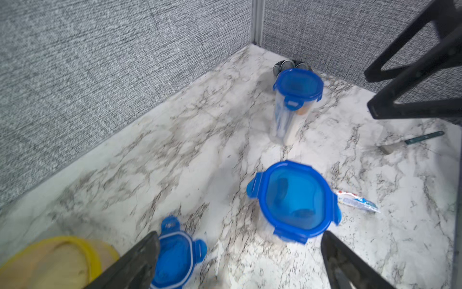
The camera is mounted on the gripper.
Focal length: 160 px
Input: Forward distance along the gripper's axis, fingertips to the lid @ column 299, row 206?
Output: 7.1 cm.
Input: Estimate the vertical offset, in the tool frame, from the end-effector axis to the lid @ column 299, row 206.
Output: 4.8 cm down.
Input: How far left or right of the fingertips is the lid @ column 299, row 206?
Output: 7.0 cm right.
